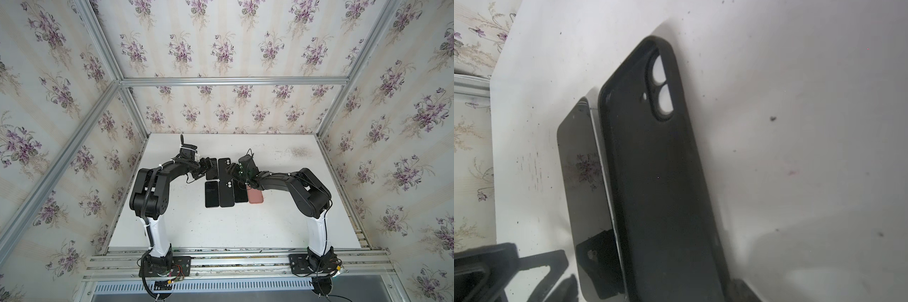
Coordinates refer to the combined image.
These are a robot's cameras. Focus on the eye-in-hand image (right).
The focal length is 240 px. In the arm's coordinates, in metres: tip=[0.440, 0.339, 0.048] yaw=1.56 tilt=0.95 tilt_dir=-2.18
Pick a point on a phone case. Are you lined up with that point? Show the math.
Phone case: pixel (661, 202)
Spot straight below the gripper: (698, 265)
Gap right in the picture ≈ -0.025 m
Gap up in the picture ≈ 0.026 m
Picture right, in the arm's axes = (cos(yaw), sin(yaw)) = (cos(1.56), sin(1.56)) = (0.011, 1.000)
Picture up, in the arm's axes = (-sin(yaw), cos(yaw)) = (-1.000, 0.011)
Move = gap right · picture right + gap up · picture up = -0.025 · (0.011, 1.000) + 0.026 · (-1.000, 0.011) = (-0.026, -0.025) m
Target = tip + move = (0.440, 0.339) + (-0.026, -0.025) = (0.414, 0.314) m
Distance to move = √((-0.026)² + (-0.025)²) = 0.036 m
Lined up (within 0.02 m)? 0.036 ≥ 0.02, so no
